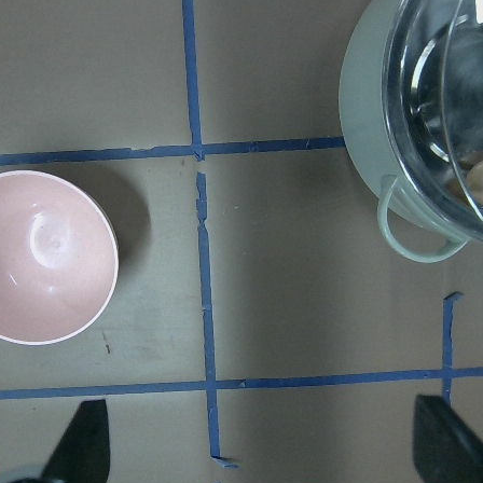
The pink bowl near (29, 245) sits 371 millimetres from the gripper's fingertips.
